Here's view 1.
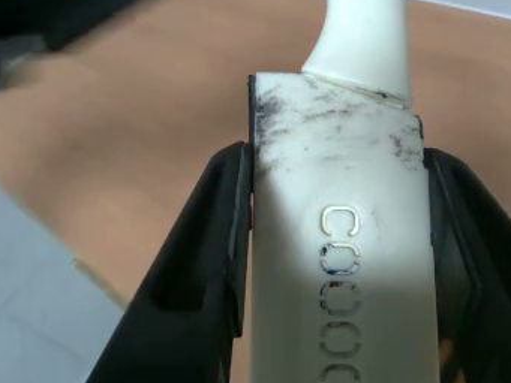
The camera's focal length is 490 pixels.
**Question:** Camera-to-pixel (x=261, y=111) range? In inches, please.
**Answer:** Roughly 5.0 inches from the viewpoint.

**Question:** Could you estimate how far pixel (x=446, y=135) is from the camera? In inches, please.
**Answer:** 21.8 inches.

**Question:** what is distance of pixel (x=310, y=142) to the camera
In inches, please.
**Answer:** I'd estimate 4.8 inches.

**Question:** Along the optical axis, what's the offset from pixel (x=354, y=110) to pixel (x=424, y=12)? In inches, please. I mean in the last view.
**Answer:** About 20.8 inches.

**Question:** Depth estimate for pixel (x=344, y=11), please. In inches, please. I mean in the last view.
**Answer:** The camera is 5.2 inches from pixel (x=344, y=11).

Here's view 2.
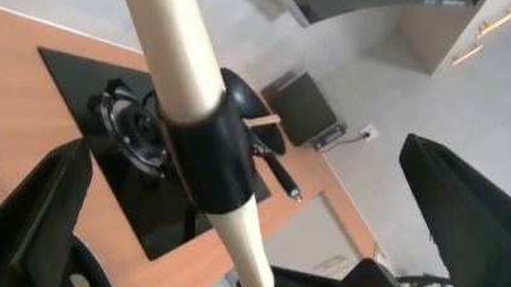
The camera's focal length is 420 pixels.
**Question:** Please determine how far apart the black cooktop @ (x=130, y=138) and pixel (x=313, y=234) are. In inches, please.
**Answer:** About 49.4 inches.

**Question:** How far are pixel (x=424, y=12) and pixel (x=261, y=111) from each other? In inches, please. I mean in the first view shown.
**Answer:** Approximately 24.2 inches.

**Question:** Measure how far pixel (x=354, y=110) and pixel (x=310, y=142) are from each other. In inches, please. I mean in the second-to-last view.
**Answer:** Roughly 0.6 inches in a straight line.

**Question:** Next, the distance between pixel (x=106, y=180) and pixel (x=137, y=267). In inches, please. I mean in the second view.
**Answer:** Around 5.5 inches, point to point.

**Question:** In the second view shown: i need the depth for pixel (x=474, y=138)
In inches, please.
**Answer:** 75.8 inches from the camera.

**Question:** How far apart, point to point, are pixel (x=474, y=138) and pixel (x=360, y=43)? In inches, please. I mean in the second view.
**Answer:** That's roughly 25.6 inches.

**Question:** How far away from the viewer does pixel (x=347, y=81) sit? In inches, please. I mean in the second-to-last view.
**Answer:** About 5.0 inches.

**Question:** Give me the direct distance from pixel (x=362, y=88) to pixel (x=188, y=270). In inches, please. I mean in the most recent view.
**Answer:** approx 62.7 inches

